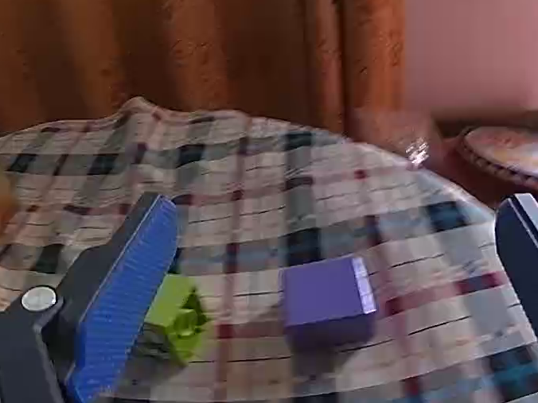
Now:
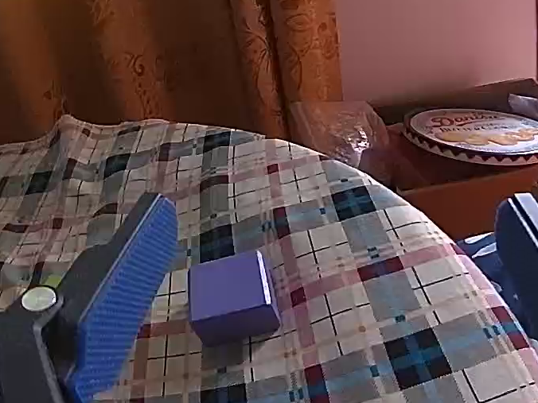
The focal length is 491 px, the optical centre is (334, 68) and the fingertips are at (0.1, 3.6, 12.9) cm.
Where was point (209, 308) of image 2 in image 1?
[307, 312]
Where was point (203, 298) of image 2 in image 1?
[300, 301]
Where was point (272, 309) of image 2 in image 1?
[371, 318]
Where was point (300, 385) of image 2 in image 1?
[397, 396]
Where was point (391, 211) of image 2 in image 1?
[483, 228]
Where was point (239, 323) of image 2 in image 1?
[338, 330]
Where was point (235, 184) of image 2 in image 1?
[322, 187]
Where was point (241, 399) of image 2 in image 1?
out of view
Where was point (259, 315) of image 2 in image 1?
[358, 323]
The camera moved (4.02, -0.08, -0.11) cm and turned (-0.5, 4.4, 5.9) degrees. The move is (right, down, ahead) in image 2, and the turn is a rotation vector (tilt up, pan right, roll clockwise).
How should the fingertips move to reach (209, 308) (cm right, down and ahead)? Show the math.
In image 1: (307, 312)
Lens distortion: too large to triangulate
Depth ≈ 19.5 cm
Right of the camera ≈ -5.6 cm
Down from the camera ≈ 10.7 cm
Offset = (right, down, depth) - fingertips = (-5.6, 10.7, 19.5) - (0.1, 3.6, 12.9) = (-5.7, 7.1, 6.6) cm
Between the fingers? no
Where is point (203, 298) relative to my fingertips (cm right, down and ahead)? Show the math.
In image 1: (300, 301)
Lens distortion: too large to triangulate
Depth ≈ 20.2 cm
Right of the camera ≈ -6.0 cm
Down from the camera ≈ 10.6 cm
Offset = (right, down, depth) - fingertips = (-6.0, 10.6, 20.2) - (0.1, 3.6, 12.9) = (-6.1, 7.0, 7.3) cm
Between the fingers? no
